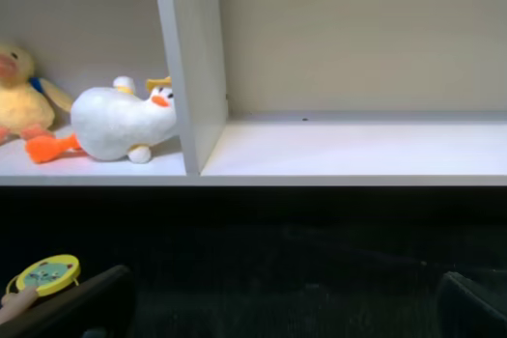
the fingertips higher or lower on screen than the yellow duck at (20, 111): lower
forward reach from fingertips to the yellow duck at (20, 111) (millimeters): 295
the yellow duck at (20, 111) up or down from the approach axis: down
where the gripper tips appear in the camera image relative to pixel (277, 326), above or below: above
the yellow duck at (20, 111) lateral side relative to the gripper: left
